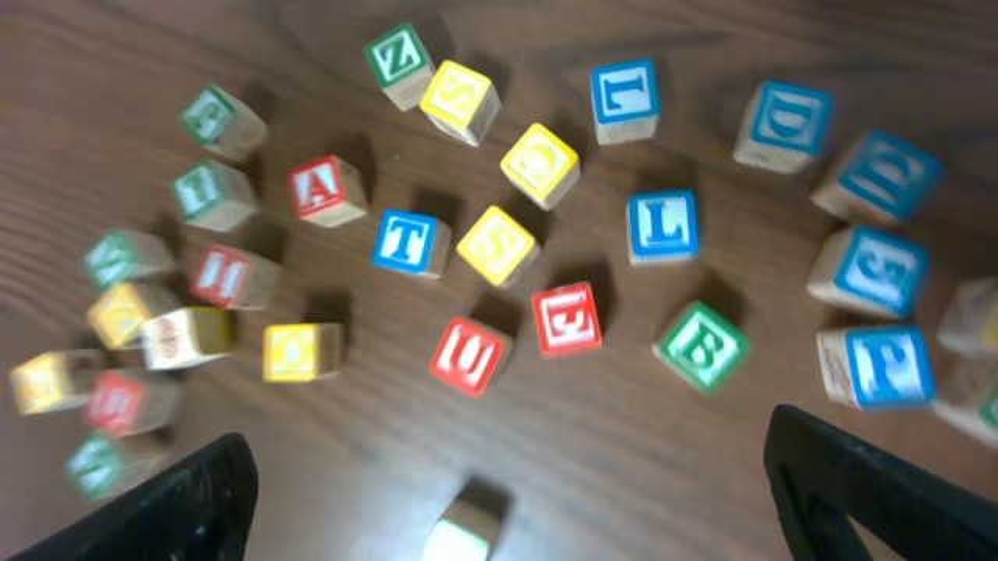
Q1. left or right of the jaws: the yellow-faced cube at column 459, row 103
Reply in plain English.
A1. Left, I think.

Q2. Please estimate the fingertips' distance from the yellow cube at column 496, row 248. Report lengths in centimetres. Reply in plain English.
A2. 17 cm from the fingertips.

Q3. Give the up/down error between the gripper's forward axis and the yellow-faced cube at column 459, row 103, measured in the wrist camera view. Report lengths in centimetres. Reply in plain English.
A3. Estimate: 4 cm up.

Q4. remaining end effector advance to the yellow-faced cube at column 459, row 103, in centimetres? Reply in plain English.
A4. Approximately 21 cm.

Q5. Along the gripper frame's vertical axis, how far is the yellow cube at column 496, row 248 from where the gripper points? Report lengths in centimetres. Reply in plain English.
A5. The gripper should go 2 cm down.

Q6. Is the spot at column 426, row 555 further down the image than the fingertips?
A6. Yes.

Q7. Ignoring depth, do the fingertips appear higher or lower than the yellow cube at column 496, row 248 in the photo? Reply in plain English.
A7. The fingertips are lower in the photo.

